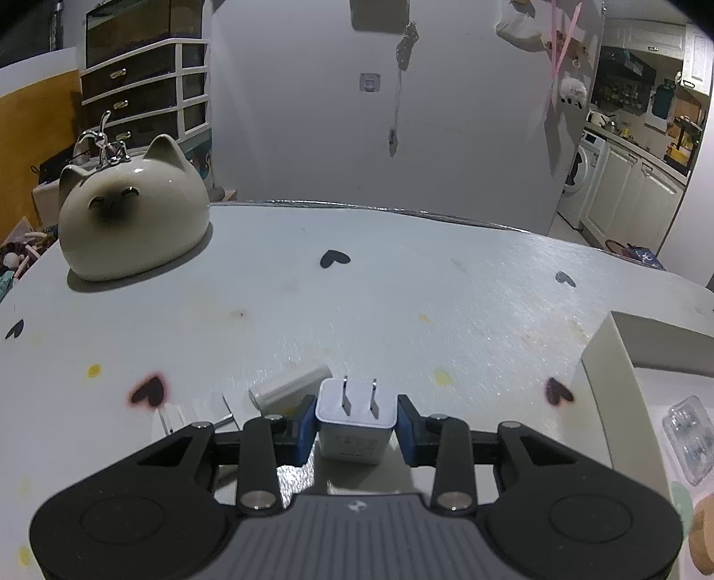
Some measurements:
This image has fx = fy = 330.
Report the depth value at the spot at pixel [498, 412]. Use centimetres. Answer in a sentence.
The spot at pixel [498, 412] lies at roughly 20.0 cm from the camera.

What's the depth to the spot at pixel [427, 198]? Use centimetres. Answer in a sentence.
The spot at pixel [427, 198] lies at roughly 95.3 cm from the camera.

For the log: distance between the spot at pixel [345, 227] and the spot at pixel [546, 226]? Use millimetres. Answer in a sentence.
The distance separating the spot at pixel [345, 227] and the spot at pixel [546, 226] is roughly 945 mm.

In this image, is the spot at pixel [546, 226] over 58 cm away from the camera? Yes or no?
Yes.

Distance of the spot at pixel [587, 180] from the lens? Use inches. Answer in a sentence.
The z-distance from the camera to the spot at pixel [587, 180] is 76.6 in.

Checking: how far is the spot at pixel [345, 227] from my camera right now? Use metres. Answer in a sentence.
From where the picture was taken, the spot at pixel [345, 227] is about 0.351 m away.

